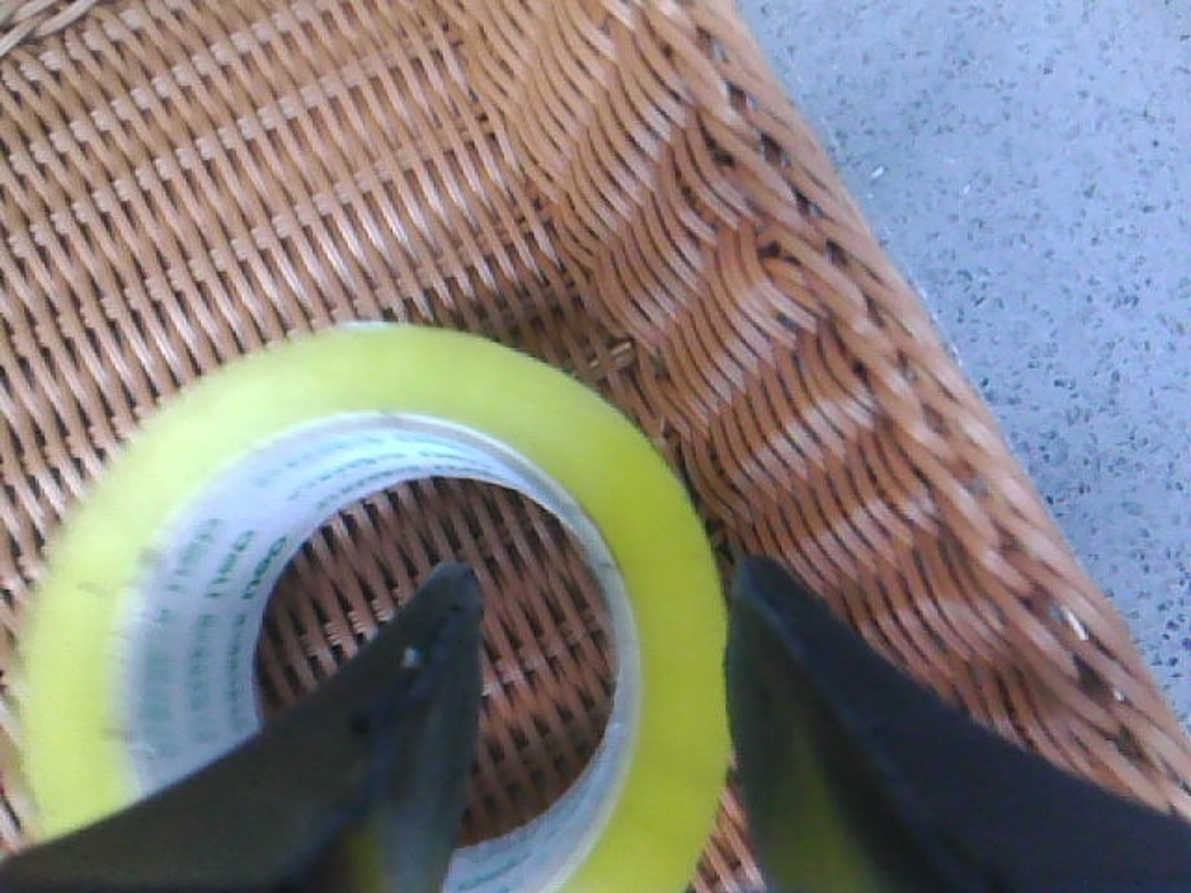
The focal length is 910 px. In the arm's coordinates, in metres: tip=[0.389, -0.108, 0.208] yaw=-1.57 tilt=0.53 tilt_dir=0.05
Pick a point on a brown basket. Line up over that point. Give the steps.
Brown basket: at (588, 185)
Spot straight below the gripper: (592, 631)
Gap right in the picture ≈ -0.004 m
Gap up in the picture ≈ 0.095 m
Picture right, in the arm's axes = (cos(yaw), sin(yaw)) = (cos(-1.57), sin(-1.57)) = (0.001, -1.000)
Picture up, in the arm's axes = (-sin(yaw), cos(yaw)) = (1.000, 0.001)
Move = gap right · picture right + gap up · picture up = -0.004 · (0.001, -1.000) + 0.095 · (1.000, 0.001) = (0.095, 0.004) m
New position = tip + move = (0.389, -0.108) + (0.095, 0.004) = (0.484, -0.104) m
Distance to move = √(0.095² + 0.004²) = 0.095 m
Lined up before moving (within 0.02 m)? 0.095 ≥ 0.02, so no
